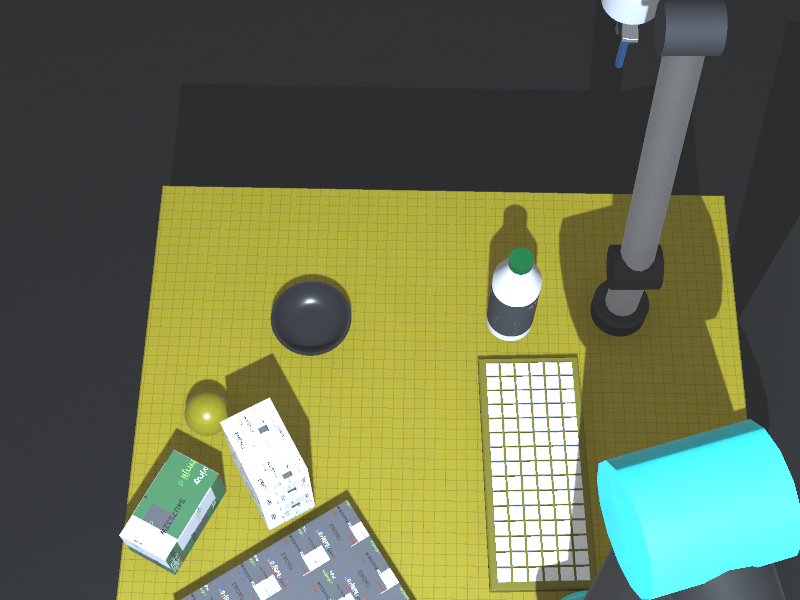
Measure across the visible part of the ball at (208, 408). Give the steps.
True size: about 5.3 cm
Edges: (197, 432), (216, 393)
Size in the image = sqrt((216 - 197)^2 + (432 - 393)^2) = 43 px
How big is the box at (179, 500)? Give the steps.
True size: about 12.6 cm
Edges: (145, 558), (202, 465)
Size in the image = sqrt((202 - 145)^2 + (558 - 465)^2) = 109 px
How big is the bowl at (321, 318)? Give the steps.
True size: about 10.5 cm
Edges: (271, 318), (351, 318)
Size in the image = 351 - 271 = 80 px
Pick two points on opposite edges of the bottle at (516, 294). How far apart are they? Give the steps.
True size: about 5.8 cm
Edges: (491, 289), (537, 299)
Size in the image = sqrt((537 - 491)^2 + (299 - 289)^2) = 47 px
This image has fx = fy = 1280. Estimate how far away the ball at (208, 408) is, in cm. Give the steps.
Distance = focal length * true size / size in the image = 1280 * 5.3 / 43 = 157.8 cm
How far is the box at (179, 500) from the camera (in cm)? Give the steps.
Distance = focal length * true size / size in the image = 1280 * 12.6 / 109 = 148.0 cm
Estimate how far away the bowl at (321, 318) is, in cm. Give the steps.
Distance = focal length * true size / size in the image = 1280 * 10.5 / 80 = 168.0 cm
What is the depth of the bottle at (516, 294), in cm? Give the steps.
Distance = focal length * true size / size in the image = 1280 * 5.8 / 47 = 158.0 cm
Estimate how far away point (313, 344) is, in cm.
167.3
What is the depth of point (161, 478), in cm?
152.2
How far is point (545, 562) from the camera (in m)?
1.539
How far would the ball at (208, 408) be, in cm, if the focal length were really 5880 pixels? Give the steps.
Distance = focal length * true size / size in the image = 5880 * 5.3 / 43 = 724.7 cm
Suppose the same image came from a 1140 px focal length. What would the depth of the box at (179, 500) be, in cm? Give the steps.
Distance = focal length * true size / size in the image = 1140 * 12.6 / 109 = 131.8 cm
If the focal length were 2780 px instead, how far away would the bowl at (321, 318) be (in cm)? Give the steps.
Distance = focal length * true size / size in the image = 2780 * 10.5 / 80 = 364.9 cm
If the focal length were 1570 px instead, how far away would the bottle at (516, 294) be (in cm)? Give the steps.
Distance = focal length * true size / size in the image = 1570 * 5.8 / 47 = 193.7 cm
